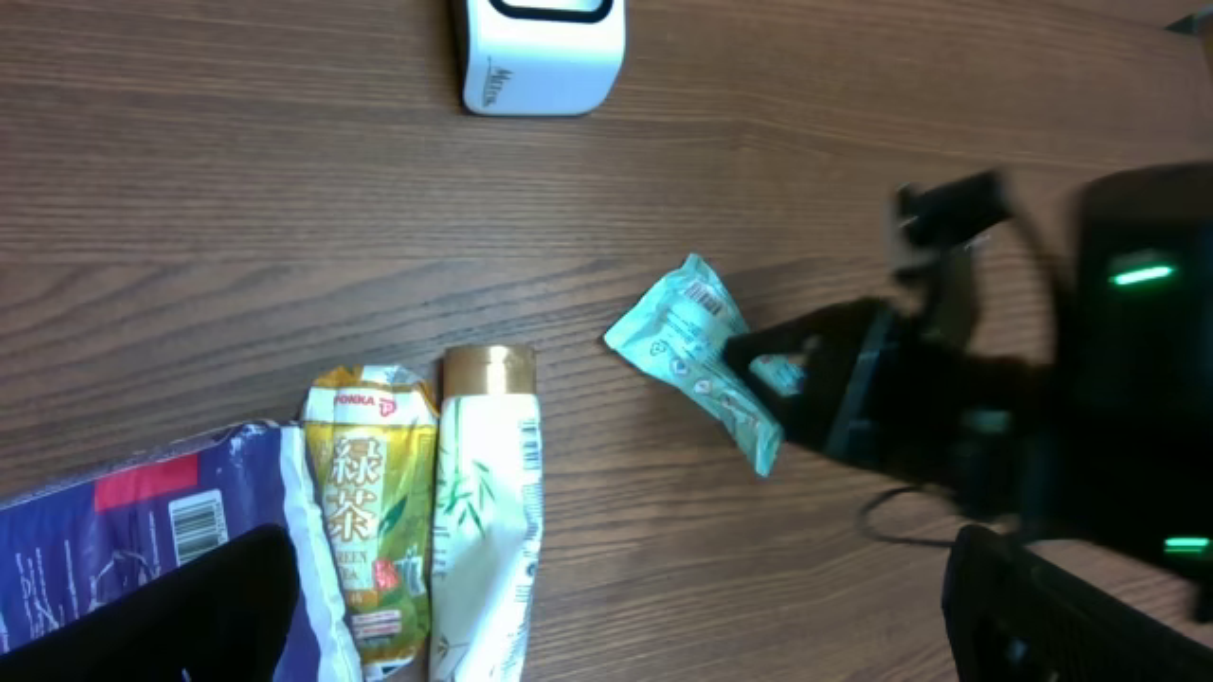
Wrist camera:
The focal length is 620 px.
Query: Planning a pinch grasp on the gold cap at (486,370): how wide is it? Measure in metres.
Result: That'd be about 0.024m.
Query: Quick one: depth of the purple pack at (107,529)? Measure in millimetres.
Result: 215mm from the camera.
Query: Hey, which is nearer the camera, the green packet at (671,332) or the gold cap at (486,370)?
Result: Closer: the gold cap
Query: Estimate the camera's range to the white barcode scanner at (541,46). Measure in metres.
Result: The white barcode scanner at (541,46) sits about 0.328m away.
